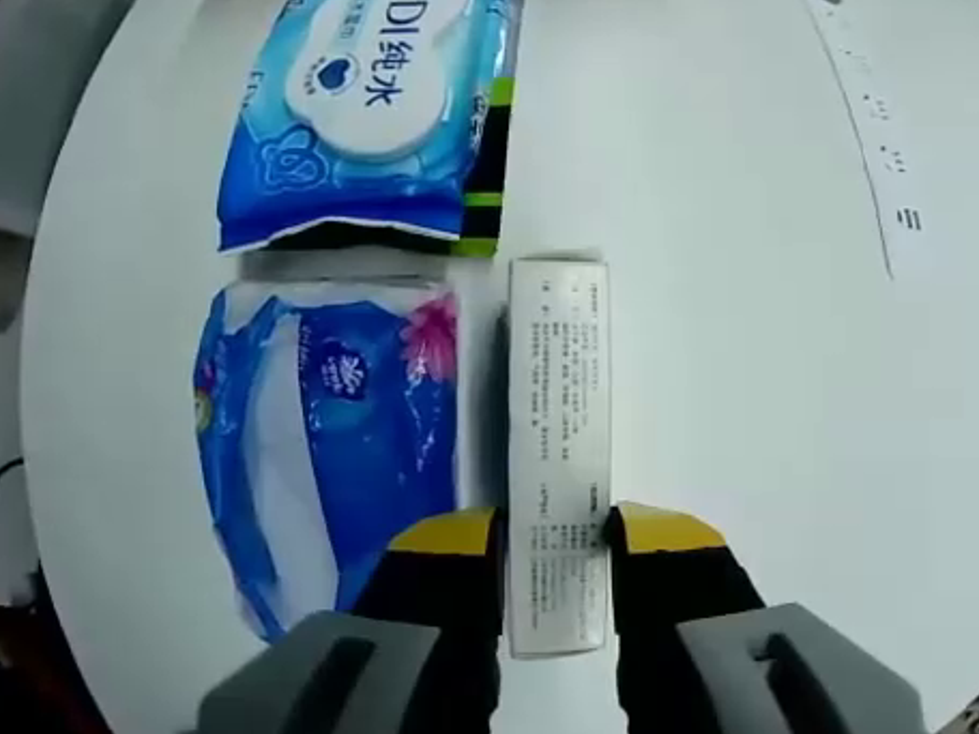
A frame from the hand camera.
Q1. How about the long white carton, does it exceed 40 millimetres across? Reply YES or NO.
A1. NO.

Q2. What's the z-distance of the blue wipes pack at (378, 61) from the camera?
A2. 154 millimetres.

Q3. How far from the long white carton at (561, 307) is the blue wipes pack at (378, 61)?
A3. 127 millimetres.

